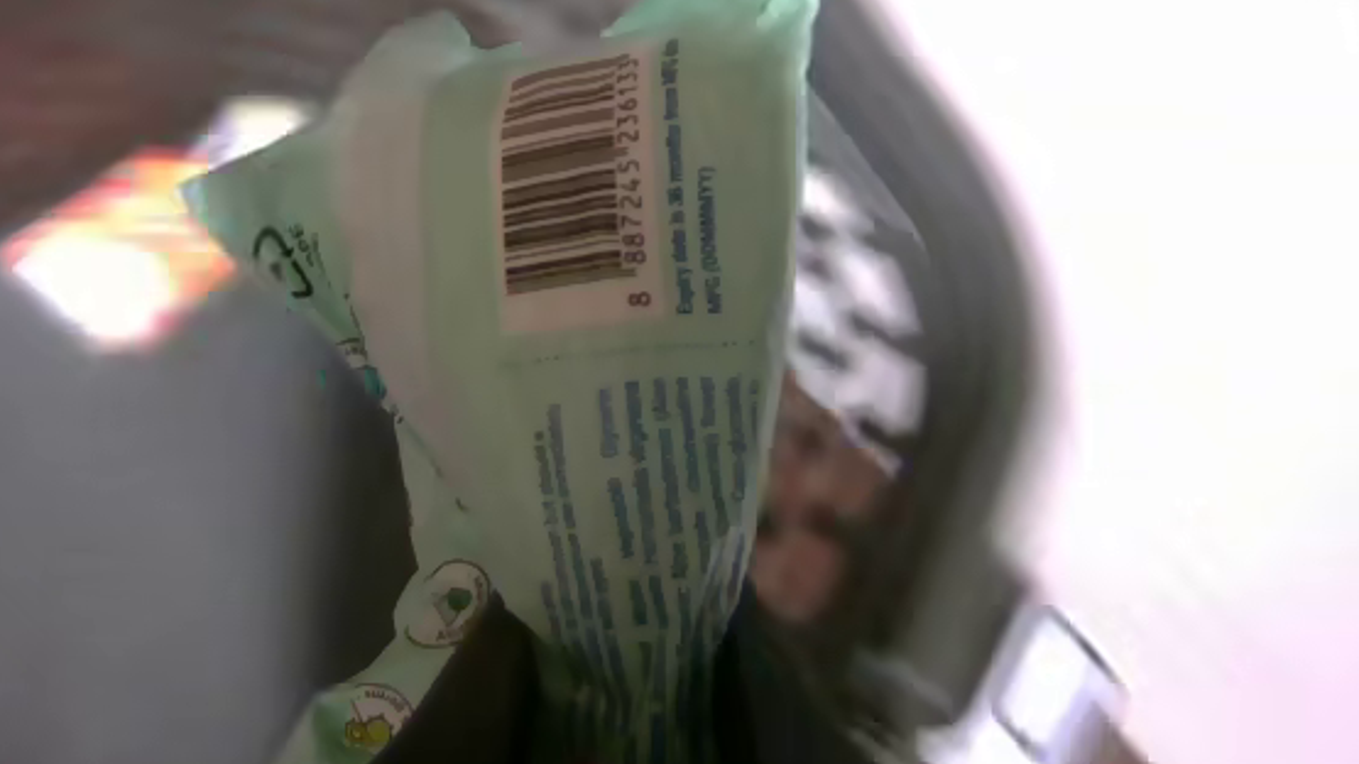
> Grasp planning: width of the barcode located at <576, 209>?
14 mm.
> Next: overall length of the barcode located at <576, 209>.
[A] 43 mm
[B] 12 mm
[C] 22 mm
C
